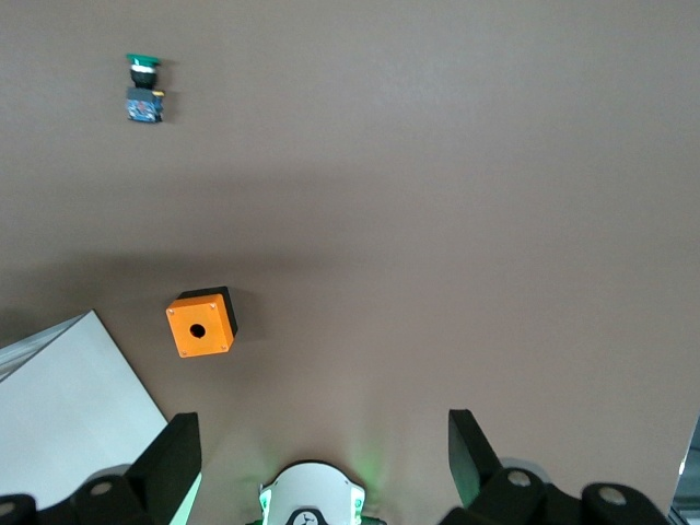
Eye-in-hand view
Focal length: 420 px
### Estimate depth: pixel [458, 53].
Roughly 0.539 meters.

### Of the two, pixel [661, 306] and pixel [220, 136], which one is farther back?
Pixel [661, 306].

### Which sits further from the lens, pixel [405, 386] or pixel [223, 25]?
Pixel [405, 386].

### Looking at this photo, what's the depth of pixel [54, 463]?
Roughly 0.480 meters.

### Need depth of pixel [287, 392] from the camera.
Roughly 0.698 meters.

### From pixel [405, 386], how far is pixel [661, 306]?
Roughly 0.423 meters.

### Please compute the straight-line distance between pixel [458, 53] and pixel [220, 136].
Roughly 0.330 meters.

